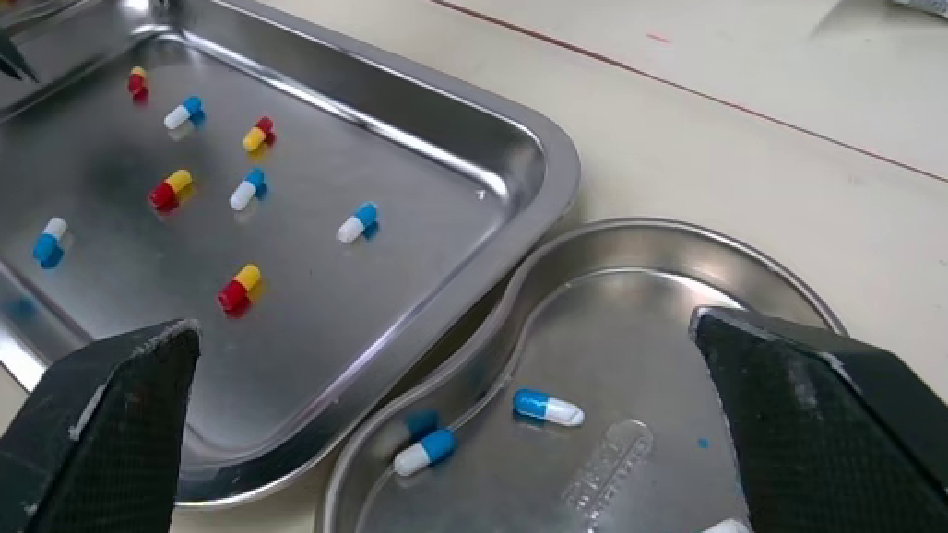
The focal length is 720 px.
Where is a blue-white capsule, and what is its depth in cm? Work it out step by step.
Location: (366, 216)
Edge pixels: (341, 241), (375, 207)
Size in the image = sqrt((375 - 341)^2 + (241 - 207)^2) = 48 px
True size ≈ 2.0 cm
Distance = focal length * true size / size in the image = 720 * 2.0 / 48 = 30.0 cm
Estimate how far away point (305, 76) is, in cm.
36.3
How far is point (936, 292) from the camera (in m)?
0.238
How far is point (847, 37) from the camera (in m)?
0.341
